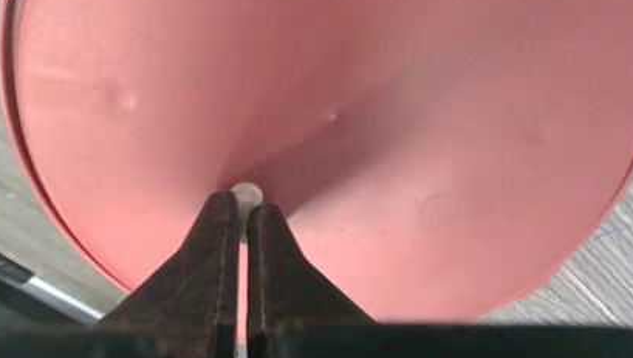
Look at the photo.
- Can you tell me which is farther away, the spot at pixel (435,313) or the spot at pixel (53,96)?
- the spot at pixel (435,313)
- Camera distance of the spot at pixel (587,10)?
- 129 mm
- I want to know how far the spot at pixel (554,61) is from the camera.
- 134 mm
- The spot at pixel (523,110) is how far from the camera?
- 139 mm
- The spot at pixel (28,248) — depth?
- 244 mm
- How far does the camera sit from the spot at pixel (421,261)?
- 157 mm
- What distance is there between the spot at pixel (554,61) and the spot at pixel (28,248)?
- 196 mm
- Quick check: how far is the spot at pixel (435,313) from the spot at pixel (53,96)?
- 100 mm
